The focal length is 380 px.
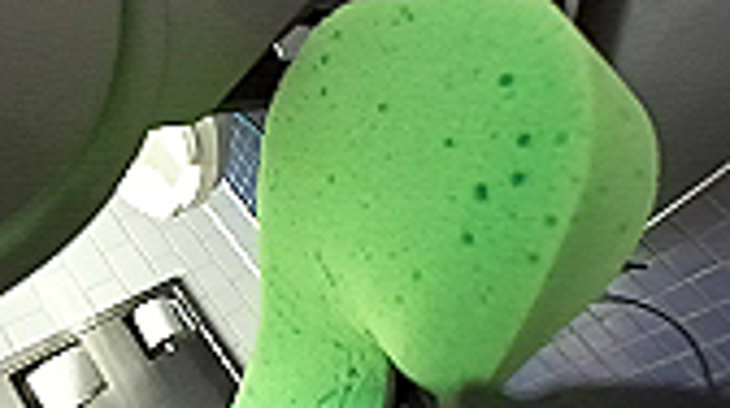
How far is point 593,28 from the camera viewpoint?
1.081 ft

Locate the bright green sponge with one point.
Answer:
(436,206)
